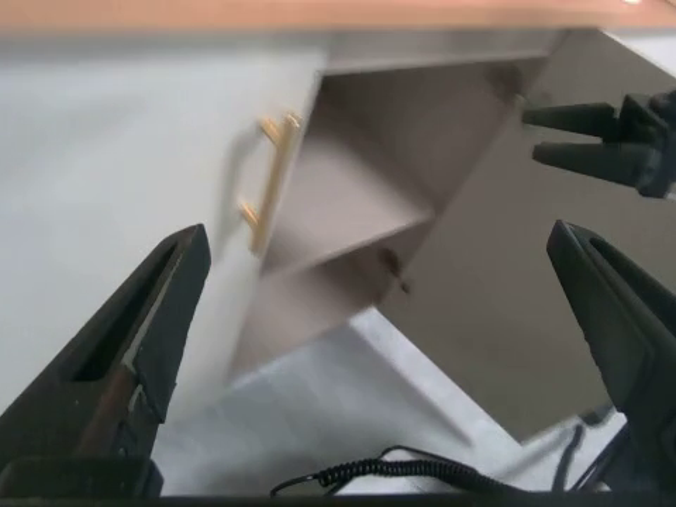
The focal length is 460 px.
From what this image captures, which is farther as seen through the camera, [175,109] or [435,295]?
[435,295]

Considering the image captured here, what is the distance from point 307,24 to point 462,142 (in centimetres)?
50.7

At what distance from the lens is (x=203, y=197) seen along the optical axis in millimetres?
347

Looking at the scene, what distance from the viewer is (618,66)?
0.525m

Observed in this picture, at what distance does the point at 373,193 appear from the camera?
767 millimetres

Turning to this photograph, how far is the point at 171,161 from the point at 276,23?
111 millimetres

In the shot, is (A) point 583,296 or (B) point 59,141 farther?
(B) point 59,141

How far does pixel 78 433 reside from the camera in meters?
0.071

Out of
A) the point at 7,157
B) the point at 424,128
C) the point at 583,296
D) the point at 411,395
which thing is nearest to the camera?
the point at 583,296

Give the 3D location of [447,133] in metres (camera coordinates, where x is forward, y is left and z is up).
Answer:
(0.725, -0.172, 0.190)

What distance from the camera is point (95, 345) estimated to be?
8.8cm

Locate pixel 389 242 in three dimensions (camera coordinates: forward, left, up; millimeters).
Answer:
(900, -101, 20)

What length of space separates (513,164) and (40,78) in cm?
59.4

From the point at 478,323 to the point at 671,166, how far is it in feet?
1.695

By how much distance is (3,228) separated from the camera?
0.257 metres

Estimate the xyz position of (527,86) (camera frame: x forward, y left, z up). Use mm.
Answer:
(606, -252, 222)

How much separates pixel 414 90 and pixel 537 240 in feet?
1.000

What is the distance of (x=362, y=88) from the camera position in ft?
2.688

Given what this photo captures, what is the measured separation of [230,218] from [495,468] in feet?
3.043

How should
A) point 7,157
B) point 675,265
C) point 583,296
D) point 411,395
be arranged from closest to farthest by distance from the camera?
point 583,296, point 7,157, point 675,265, point 411,395

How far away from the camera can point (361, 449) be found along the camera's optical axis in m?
0.902

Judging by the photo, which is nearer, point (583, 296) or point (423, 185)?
point (583, 296)

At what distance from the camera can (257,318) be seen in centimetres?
85.9
